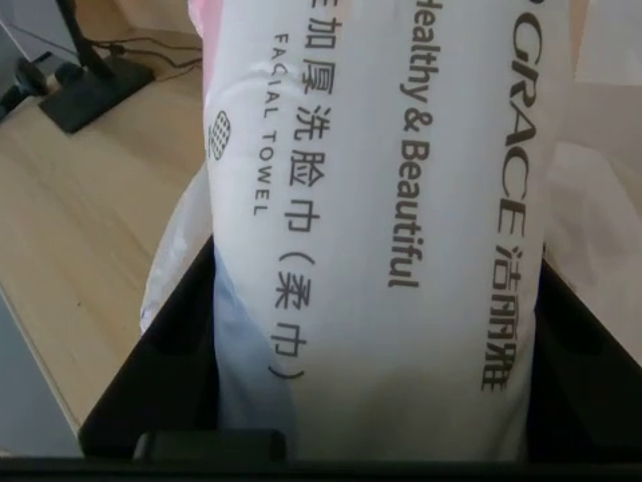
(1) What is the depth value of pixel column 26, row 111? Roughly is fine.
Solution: Pixel column 26, row 111 sits about 77 cm away.
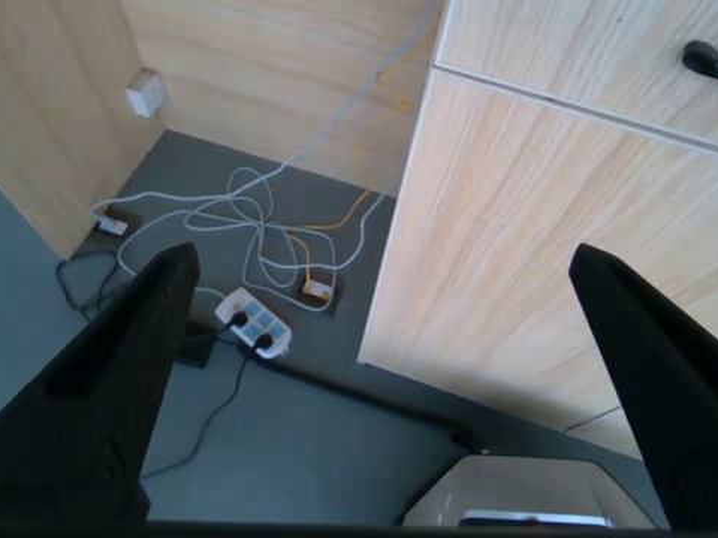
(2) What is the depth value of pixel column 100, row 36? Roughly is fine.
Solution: Pixel column 100, row 36 sits about 96 cm away.
